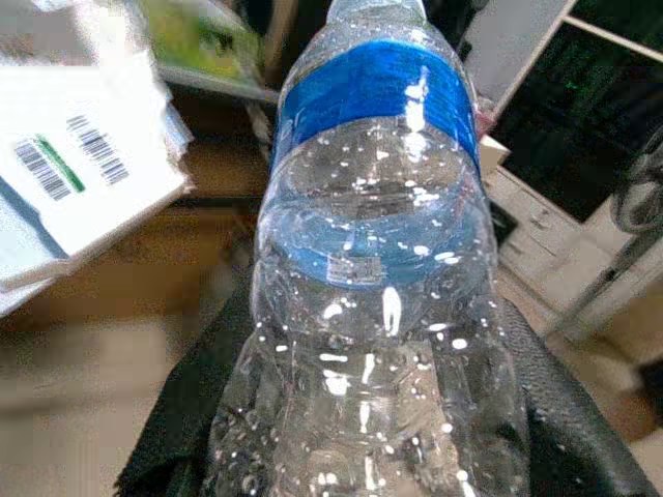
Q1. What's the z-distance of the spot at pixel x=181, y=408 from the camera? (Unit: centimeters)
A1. It's roughly 6.4 centimeters from the lens.

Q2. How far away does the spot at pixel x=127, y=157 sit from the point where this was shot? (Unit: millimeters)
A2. Its depth is about 155 millimeters.

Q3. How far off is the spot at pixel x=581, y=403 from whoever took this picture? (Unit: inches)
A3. About 2.5 inches from the camera.

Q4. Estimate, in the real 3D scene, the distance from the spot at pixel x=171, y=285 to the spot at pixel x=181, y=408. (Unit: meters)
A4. Approximately 0.944 meters.

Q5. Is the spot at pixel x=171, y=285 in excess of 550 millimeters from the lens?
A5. Yes

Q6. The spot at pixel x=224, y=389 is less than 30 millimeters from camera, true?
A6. No

